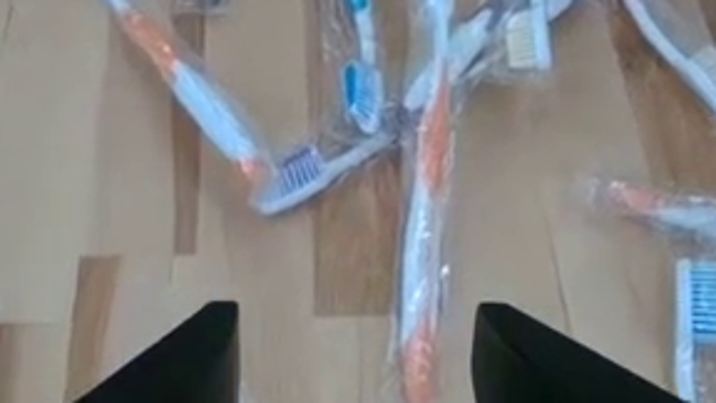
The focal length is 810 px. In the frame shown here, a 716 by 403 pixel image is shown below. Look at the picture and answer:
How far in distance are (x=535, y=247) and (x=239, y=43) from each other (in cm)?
15.1

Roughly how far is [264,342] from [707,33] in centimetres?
23.6

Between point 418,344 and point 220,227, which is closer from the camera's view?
point 418,344

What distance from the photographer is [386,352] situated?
28.4cm

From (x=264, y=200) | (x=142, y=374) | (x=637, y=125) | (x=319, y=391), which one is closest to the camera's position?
(x=142, y=374)

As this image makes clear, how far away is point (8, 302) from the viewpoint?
0.28 metres

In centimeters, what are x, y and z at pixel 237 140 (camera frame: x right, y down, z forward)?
(-4.4, -2.2, 28.9)

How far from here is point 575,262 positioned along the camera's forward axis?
30.6cm

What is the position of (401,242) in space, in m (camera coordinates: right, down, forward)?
(0.015, 0.015, 0.298)

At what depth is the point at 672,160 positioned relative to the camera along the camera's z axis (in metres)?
0.33

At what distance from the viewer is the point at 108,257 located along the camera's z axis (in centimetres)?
29.5

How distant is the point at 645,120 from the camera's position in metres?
0.34

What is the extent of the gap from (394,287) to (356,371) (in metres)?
0.03

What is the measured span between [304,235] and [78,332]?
0.294 feet

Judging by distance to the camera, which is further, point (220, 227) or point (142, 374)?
point (220, 227)

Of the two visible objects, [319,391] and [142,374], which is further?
[319,391]

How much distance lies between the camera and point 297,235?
30.4 centimetres

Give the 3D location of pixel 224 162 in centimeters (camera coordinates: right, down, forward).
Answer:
(-5.4, -1.5, 31.8)

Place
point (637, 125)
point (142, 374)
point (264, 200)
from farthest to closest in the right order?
point (637, 125)
point (264, 200)
point (142, 374)

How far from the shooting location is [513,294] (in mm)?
298

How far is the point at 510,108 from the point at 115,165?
163 millimetres

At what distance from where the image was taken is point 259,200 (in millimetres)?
295

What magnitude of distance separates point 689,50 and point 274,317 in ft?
0.68
